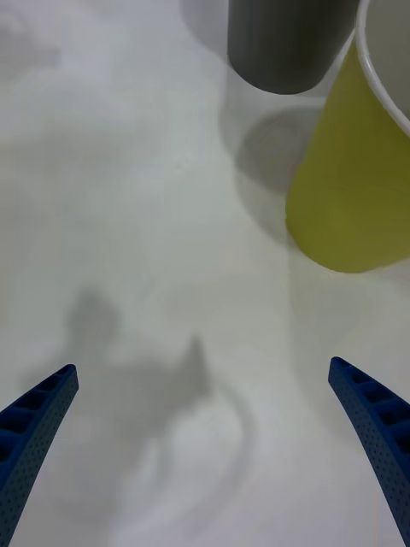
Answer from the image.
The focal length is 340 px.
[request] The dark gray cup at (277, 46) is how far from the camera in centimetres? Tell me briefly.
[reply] Around 41.5cm.
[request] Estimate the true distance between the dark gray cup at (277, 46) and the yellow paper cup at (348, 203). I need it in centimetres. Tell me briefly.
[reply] roughly 26.1cm
